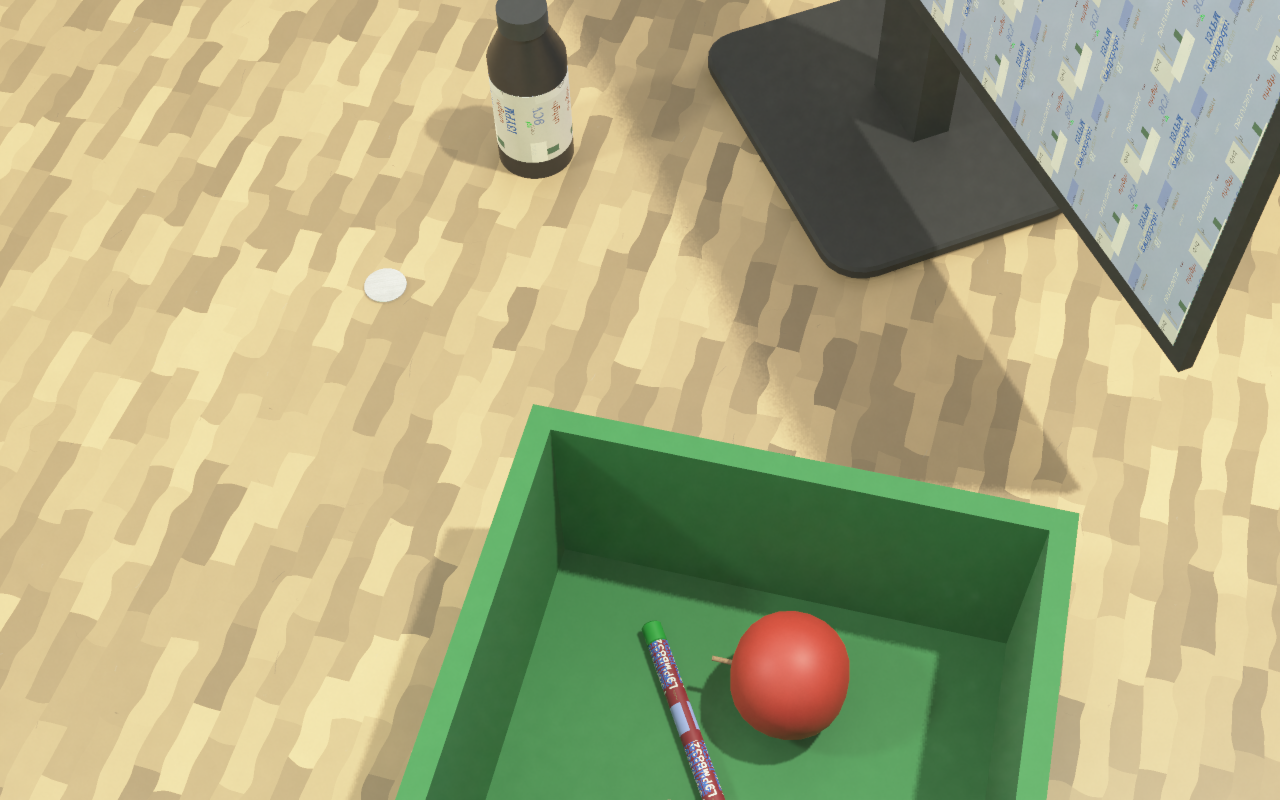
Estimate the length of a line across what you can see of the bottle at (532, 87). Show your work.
True span ~ 4.7 cm
Edge pixels: (491, 91), (568, 85)
Span in the image = sqrt((568 - 491)**2 + (91 - 85)**2) = 77 px
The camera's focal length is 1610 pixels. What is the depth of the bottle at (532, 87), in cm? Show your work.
Depth = focal length * true span / span in the image = 1610 * 4.7 / 77 = 98.3 cm
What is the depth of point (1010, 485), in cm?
88.4
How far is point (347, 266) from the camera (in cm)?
98.1
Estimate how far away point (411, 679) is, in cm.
82.6
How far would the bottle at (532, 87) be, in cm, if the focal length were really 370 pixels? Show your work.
Depth = focal length * true span / span in the image = 370 * 4.7 / 77 = 22.6 cm
